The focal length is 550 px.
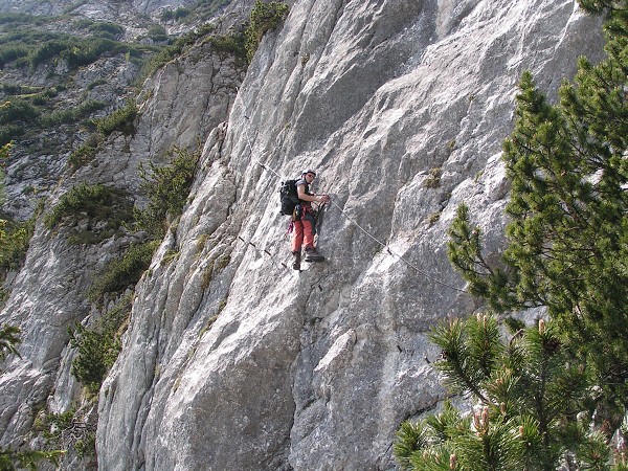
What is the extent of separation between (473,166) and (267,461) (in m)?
6.07

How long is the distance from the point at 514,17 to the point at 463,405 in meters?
6.55

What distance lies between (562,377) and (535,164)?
2.39 metres

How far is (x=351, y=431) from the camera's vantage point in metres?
8.24

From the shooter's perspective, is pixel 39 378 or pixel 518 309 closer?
pixel 518 309

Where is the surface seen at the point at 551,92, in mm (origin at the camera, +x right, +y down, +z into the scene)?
(3532, -2128, 8180)

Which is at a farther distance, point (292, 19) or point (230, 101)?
point (230, 101)

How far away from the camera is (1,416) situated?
21719mm

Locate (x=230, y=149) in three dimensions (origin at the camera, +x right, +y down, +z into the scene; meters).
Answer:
(-2.74, -2.84, 18.05)

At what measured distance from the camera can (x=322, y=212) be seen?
10.8 meters

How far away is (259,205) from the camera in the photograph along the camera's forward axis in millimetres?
13961

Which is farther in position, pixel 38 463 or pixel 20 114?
pixel 20 114

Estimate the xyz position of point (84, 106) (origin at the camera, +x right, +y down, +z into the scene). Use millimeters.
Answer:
(-20111, -11316, 48062)

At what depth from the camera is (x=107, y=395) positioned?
1688 cm

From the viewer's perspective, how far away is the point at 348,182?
10.6 metres

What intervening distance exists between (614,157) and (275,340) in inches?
255

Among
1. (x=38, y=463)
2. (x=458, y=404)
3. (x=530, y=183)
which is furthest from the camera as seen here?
(x=38, y=463)

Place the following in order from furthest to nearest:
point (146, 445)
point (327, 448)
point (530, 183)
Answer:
point (146, 445)
point (327, 448)
point (530, 183)

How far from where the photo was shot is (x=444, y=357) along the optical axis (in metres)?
4.33

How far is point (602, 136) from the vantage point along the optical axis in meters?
5.41

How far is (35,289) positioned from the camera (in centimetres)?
2547

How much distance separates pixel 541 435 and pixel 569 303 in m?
1.89

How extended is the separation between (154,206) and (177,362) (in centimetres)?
1248
